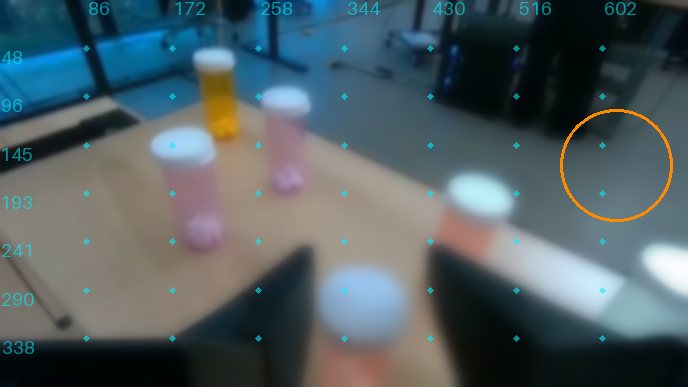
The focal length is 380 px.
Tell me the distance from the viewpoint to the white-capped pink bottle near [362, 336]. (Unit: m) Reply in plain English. The camera sees the white-capped pink bottle near [362, 336] at a depth of 0.10 m.
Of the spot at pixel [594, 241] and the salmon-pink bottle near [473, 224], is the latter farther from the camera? Nope.
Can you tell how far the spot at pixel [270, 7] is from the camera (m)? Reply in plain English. In camera coordinates, the spot at pixel [270, 7] has a depth of 2.96 m.
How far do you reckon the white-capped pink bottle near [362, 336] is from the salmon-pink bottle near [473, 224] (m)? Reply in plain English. As the crow flies, the white-capped pink bottle near [362, 336] to the salmon-pink bottle near [473, 224] is 0.07 m.
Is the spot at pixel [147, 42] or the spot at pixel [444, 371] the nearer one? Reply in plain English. Of the spot at pixel [147, 42] and the spot at pixel [444, 371], the shallower in depth is the spot at pixel [444, 371].
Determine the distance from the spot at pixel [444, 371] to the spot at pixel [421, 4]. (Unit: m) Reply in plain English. The distance from the spot at pixel [444, 371] to the spot at pixel [421, 4] is 3.86 m.
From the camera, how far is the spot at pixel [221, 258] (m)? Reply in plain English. In this image, the depth of the spot at pixel [221, 258] is roughly 0.19 m.
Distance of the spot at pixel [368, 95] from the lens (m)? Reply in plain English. From the viewpoint of this photo, the spot at pixel [368, 95] is 2.71 m away.
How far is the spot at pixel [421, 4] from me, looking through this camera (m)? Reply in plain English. Along the camera's viewing axis, the spot at pixel [421, 4] is 3.48 m out.
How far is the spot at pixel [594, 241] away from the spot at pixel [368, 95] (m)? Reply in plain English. The real-world distance between the spot at pixel [594, 241] and the spot at pixel [368, 95] is approximately 1.67 m.
